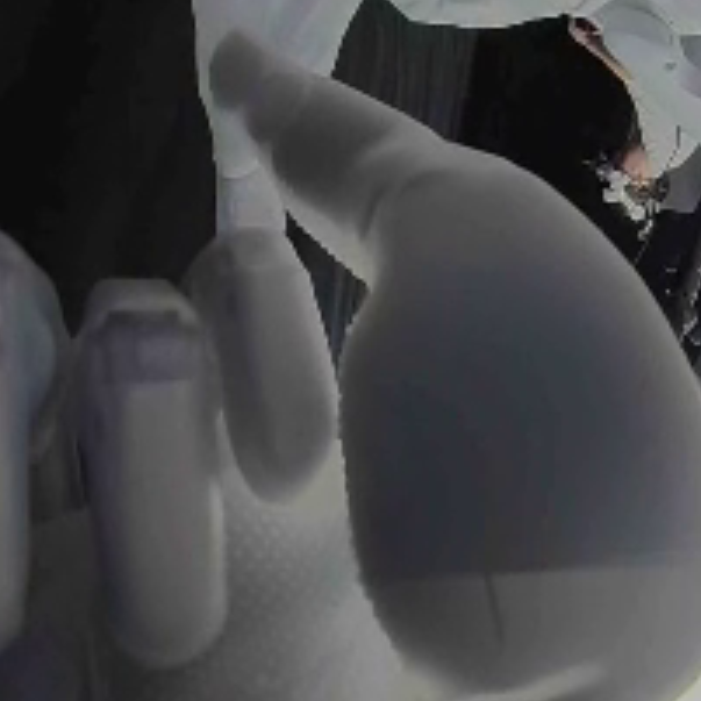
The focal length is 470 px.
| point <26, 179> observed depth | 468 millimeters. |
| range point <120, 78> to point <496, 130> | 2440 millimeters. |
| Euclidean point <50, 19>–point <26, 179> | 159 millimeters. |
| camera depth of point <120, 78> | 536 millimeters. |
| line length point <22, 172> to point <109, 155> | 137 millimeters. |
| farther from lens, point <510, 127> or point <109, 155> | Point <510, 127>. |
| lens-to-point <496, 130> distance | 2539 millimeters. |
